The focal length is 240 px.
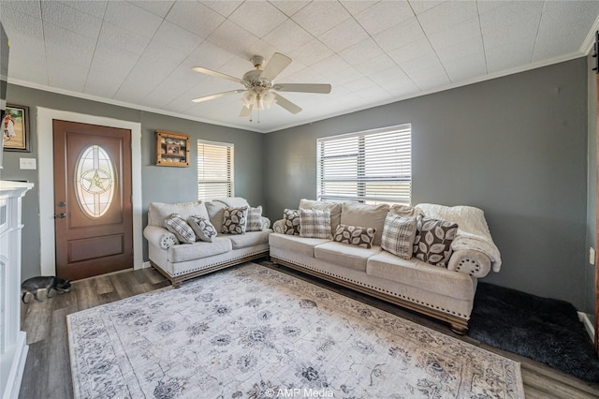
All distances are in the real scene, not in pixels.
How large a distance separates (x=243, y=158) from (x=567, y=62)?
480cm

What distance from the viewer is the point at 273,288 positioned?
2.96 metres

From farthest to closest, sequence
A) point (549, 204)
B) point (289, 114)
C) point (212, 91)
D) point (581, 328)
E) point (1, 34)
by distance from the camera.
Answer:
point (289, 114)
point (212, 91)
point (549, 204)
point (581, 328)
point (1, 34)

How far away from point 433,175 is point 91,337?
4.05 m

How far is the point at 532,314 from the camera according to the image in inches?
91.1

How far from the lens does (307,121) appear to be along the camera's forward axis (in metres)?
4.68

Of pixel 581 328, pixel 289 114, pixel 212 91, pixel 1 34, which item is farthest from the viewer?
pixel 289 114

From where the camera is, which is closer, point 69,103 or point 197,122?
point 69,103

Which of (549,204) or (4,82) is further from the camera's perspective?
(549,204)

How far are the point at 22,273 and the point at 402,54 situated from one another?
195 inches

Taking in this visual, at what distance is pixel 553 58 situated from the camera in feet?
7.74

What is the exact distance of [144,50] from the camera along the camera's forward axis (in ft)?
7.16

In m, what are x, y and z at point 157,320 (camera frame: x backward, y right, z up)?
(-2.28, -1.35, -1.15)

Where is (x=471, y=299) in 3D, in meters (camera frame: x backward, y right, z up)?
(-2.08, 1.49, -0.86)

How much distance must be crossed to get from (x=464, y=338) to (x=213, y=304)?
2.38 meters

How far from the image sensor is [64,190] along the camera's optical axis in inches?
124

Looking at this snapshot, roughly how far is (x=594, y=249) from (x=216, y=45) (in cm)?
376

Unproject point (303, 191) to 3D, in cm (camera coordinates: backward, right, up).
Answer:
(-486, 9, 16)

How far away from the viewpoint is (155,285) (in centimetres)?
313

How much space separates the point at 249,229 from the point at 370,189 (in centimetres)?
215

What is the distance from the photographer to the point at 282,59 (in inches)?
70.6

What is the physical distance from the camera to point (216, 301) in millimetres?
2662

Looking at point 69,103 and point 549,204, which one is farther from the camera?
point 69,103
